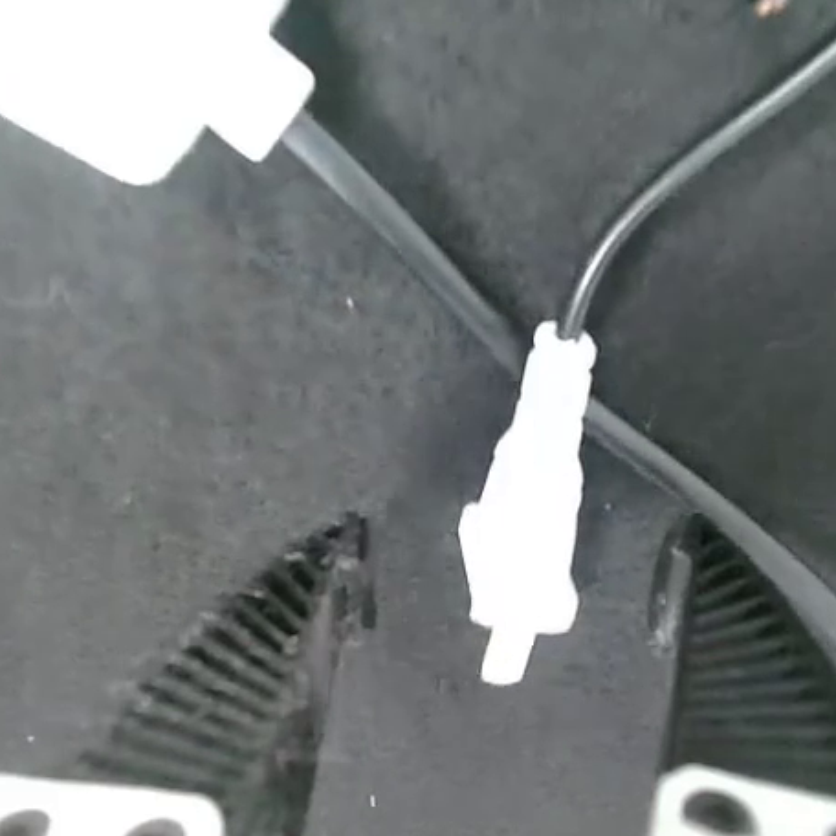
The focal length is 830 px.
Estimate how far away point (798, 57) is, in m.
0.096
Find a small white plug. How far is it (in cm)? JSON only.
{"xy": [516, 532], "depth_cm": 11.9}
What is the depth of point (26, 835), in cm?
7.4
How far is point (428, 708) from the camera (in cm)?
15.8
